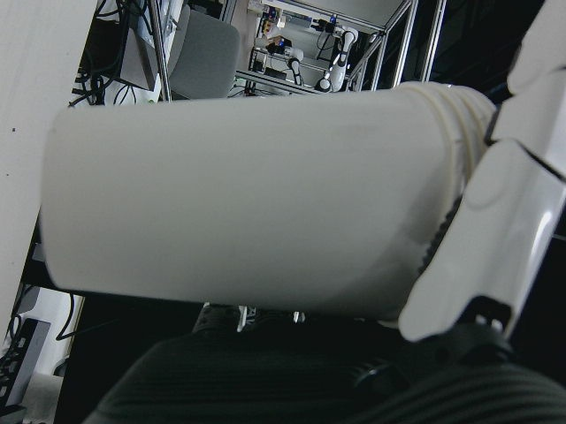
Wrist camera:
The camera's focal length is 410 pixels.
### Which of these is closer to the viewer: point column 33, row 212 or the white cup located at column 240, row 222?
The white cup located at column 240, row 222 is nearer.

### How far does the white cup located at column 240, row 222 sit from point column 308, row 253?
They're about 2 cm apart.

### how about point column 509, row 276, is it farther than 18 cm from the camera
nope

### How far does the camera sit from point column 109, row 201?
It's 11 cm away.

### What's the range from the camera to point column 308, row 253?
10 cm or so.

